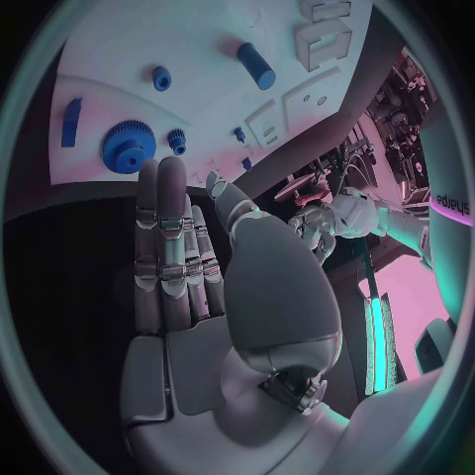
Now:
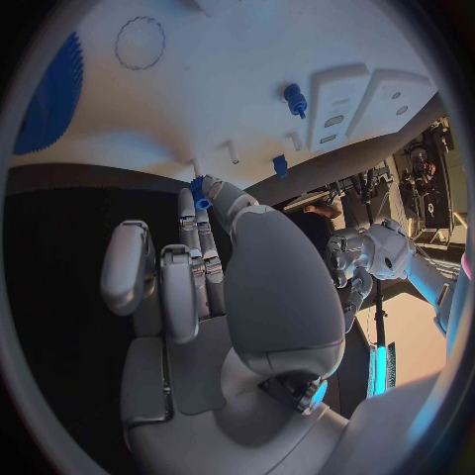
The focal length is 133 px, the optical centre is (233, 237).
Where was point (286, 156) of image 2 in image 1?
[250, 158]
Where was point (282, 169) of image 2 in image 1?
[249, 167]
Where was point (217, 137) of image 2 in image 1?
[205, 160]
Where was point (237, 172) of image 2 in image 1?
[221, 175]
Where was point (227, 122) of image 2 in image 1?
[209, 153]
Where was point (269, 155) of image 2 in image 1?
[238, 161]
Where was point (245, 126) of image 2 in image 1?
[219, 151]
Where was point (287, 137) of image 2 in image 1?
[245, 148]
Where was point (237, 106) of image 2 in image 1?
[213, 145]
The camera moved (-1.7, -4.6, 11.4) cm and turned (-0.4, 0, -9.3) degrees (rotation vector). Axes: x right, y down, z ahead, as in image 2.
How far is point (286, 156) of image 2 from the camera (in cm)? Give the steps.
In image 1: (250, 158)
Lens distortion: too large to triangulate
Depth ≈ 17.8 cm
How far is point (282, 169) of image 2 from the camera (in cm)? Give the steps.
In image 1: (249, 167)
Lens distortion: too large to triangulate
Depth ≈ 17.1 cm
